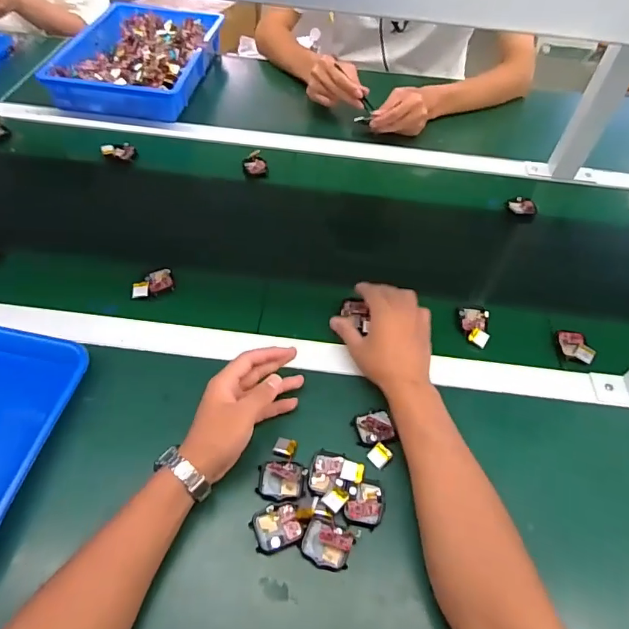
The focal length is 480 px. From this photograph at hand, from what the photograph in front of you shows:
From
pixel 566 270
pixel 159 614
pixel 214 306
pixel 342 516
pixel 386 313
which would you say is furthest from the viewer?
pixel 566 270

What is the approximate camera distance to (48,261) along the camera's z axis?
0.642 m

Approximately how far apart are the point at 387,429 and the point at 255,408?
0.147 metres

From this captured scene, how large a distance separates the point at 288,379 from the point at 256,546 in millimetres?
163

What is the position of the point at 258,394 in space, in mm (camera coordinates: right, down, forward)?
(-54, 77, 459)

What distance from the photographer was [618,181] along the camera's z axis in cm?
77.9

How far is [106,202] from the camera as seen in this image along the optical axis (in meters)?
0.700

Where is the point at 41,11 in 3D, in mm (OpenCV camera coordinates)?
(-553, -615, 964)

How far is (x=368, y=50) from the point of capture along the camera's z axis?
3.456 feet

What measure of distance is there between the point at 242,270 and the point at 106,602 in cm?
39.0

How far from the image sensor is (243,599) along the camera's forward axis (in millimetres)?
413

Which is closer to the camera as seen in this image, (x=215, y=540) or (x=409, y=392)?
(x=215, y=540)

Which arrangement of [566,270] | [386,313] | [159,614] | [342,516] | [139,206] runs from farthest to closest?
[566,270] → [139,206] → [386,313] → [342,516] → [159,614]

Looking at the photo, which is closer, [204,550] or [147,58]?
[204,550]

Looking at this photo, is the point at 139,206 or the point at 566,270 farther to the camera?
the point at 566,270

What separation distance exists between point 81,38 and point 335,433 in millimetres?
901

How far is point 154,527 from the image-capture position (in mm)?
404

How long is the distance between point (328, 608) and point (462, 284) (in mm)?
533

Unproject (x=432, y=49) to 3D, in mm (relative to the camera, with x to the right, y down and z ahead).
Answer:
(256, -577, 1036)

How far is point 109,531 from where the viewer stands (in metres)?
0.395

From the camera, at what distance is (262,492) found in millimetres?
460

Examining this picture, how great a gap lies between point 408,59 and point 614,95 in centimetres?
49.4

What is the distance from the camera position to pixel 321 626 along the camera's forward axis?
40.6cm
